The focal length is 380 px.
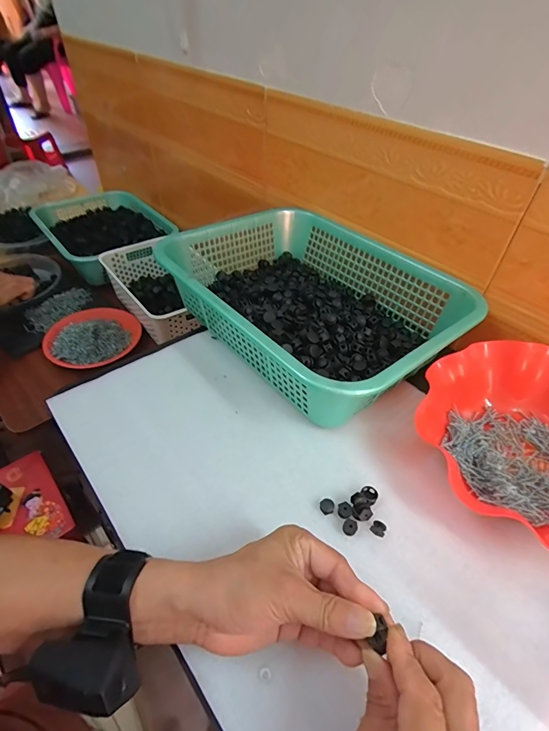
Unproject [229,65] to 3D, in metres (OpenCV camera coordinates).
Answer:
(-0.103, -0.686, 0.875)

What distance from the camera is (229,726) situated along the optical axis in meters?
0.267

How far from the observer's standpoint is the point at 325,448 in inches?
16.84

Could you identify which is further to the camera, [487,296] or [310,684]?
[487,296]

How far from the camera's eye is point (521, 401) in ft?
1.470

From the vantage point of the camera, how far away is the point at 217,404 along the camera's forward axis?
465mm

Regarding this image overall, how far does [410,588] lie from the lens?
327 millimetres

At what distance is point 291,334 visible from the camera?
490 millimetres

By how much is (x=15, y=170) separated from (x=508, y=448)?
1.769m

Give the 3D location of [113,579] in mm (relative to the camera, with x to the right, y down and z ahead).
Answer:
(-116, 154, 276)

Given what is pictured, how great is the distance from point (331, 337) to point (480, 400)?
0.633 ft

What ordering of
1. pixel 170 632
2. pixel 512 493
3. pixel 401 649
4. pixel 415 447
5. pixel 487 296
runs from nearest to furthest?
pixel 401 649
pixel 170 632
pixel 512 493
pixel 415 447
pixel 487 296

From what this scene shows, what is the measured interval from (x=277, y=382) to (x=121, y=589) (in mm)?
258

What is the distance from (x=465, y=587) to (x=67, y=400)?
1.505ft

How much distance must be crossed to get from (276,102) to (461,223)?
1.212 feet

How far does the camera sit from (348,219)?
626 millimetres

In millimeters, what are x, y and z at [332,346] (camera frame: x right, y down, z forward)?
(74, -24, 491)

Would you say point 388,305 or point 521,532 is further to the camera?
point 388,305

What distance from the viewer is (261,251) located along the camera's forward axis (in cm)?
67.1

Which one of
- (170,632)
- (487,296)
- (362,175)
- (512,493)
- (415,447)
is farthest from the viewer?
(362,175)

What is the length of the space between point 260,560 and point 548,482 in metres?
0.312

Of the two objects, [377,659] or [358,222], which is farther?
[358,222]

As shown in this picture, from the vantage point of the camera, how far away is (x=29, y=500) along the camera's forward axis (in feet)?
2.237
